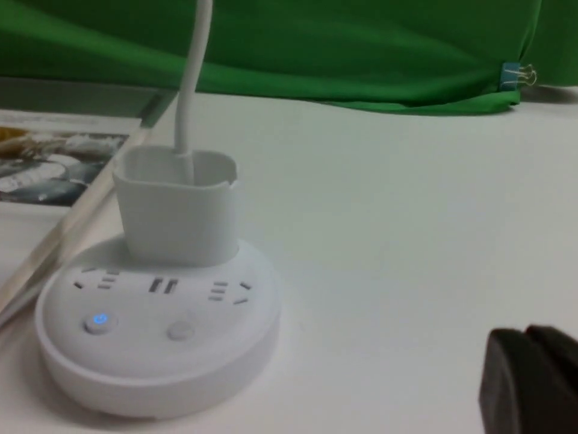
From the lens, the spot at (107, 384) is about 26.7 cm away.
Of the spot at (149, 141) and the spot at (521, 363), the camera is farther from the spot at (149, 141).
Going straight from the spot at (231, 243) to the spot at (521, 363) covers 25.5 cm.
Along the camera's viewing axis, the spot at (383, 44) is 59.6 cm out.
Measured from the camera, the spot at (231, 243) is 33.5 cm away.
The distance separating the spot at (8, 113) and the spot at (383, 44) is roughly 37.5 cm.
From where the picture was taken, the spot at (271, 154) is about 52.1 cm away.
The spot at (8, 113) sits 49.4 cm from the camera.
